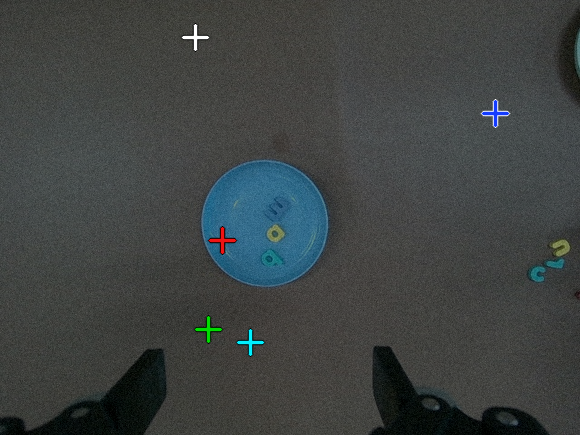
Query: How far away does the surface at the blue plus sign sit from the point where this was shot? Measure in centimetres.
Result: 54.5
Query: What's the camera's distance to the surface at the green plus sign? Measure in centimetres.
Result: 59.1
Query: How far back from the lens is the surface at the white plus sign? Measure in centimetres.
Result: 55.3
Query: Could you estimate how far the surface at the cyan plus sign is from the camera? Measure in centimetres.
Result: 59.0
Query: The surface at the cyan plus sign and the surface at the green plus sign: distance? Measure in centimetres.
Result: 7.4
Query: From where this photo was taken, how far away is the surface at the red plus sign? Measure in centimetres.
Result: 56.9
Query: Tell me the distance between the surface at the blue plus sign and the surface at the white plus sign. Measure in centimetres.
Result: 48.7
